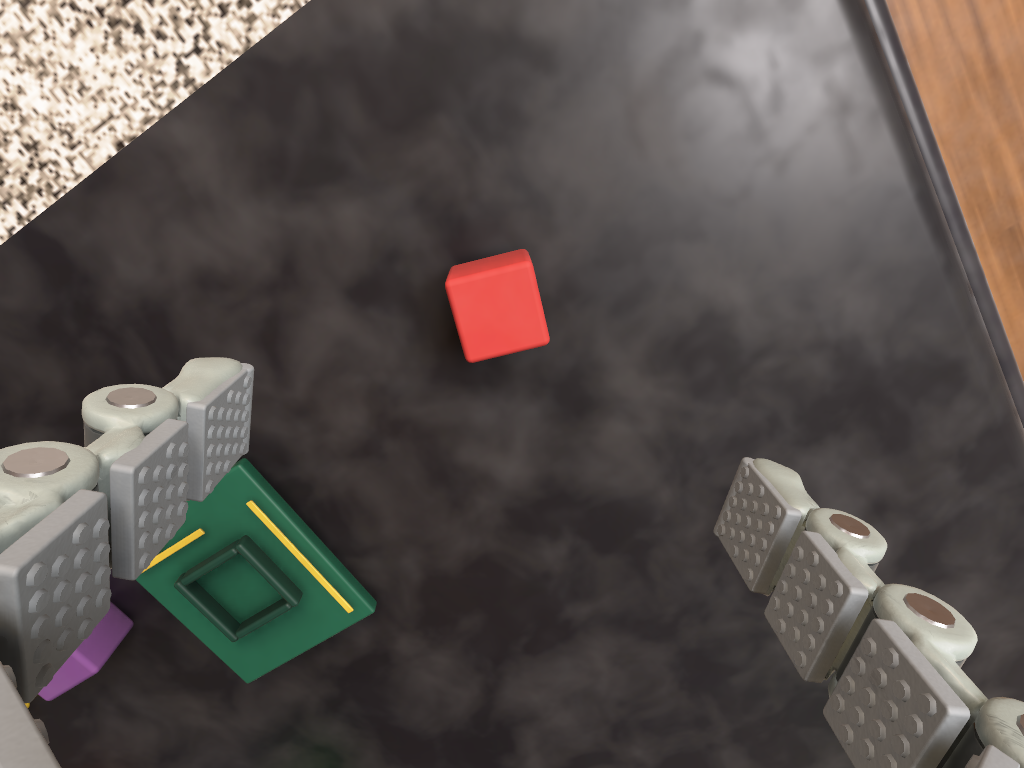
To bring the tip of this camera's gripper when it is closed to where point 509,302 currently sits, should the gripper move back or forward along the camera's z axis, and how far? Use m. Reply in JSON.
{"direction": "forward", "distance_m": 0.124}

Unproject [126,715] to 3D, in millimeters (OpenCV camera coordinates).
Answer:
(-252, 217, 402)

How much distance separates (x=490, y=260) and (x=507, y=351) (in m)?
0.045

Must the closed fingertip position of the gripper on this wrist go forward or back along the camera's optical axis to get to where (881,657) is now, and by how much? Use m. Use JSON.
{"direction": "back", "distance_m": 0.051}

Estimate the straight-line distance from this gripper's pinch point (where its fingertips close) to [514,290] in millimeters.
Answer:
135

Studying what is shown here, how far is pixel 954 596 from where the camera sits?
0.389 metres

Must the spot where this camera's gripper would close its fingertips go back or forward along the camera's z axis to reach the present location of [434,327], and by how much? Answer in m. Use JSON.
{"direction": "forward", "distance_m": 0.168}

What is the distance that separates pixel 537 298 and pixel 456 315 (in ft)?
0.121

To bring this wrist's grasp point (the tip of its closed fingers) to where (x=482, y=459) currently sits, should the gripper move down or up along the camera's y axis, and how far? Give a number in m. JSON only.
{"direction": "down", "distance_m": 0.026}

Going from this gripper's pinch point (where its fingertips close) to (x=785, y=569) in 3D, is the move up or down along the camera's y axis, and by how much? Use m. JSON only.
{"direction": "down", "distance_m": 0.021}

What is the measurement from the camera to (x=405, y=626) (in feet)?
1.259

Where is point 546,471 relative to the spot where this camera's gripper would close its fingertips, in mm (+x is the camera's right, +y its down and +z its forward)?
(23, 33, 199)

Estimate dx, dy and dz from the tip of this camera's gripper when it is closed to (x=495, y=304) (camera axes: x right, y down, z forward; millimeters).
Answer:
(-4, -52, 124)

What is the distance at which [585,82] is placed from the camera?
279 mm

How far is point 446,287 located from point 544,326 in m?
0.047

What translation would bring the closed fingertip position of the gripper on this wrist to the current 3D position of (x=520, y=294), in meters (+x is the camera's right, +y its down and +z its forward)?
(0.007, -0.056, 0.123)

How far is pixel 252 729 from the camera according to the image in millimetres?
410

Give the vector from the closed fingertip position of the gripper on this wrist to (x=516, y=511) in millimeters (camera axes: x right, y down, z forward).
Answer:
(6, 57, 208)

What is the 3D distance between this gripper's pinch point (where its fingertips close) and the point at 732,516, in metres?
0.059

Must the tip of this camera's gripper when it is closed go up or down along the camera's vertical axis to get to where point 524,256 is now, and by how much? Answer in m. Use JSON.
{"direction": "up", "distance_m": 0.074}
